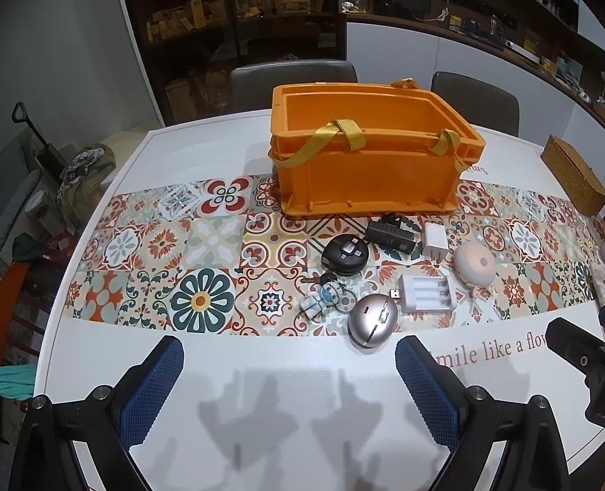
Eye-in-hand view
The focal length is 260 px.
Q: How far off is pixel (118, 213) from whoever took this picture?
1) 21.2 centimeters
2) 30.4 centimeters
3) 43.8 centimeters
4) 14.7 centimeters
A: 3
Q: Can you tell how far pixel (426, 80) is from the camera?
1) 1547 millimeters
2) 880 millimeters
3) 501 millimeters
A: 2
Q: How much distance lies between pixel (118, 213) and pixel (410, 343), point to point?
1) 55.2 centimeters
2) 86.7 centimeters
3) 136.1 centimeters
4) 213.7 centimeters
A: 1
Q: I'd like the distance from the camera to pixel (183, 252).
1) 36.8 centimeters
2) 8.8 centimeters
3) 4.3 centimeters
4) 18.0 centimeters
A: 1
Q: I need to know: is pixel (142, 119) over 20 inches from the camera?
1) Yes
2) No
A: 1
